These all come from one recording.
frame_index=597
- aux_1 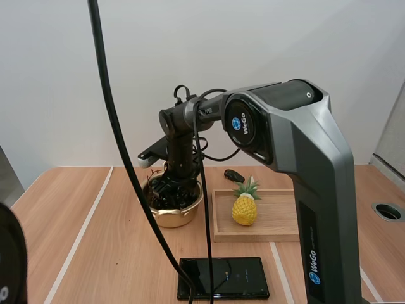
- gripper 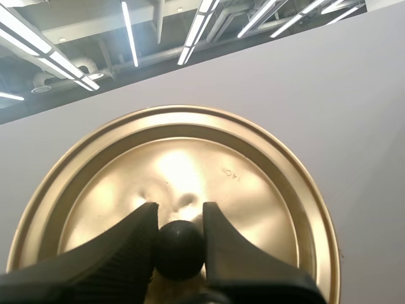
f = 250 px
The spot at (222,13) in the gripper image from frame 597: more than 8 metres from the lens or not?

no

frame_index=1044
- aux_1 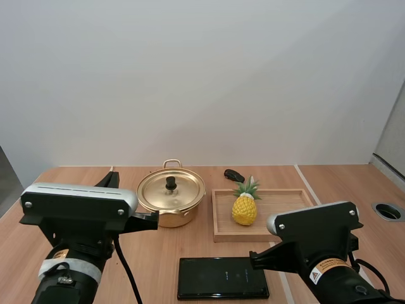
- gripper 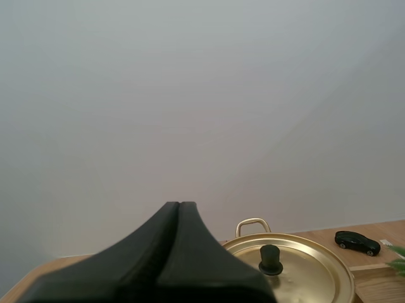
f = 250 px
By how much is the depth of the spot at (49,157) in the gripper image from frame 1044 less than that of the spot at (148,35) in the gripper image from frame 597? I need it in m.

3.15

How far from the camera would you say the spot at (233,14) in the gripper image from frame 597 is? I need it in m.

3.52

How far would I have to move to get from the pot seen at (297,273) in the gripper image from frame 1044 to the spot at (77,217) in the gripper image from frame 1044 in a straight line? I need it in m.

0.43

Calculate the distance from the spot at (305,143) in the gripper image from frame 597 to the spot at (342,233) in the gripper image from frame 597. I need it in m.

0.23

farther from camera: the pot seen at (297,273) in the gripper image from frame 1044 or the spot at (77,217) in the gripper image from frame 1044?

spot at (77,217) in the gripper image from frame 1044

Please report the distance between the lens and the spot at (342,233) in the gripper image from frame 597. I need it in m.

0.54

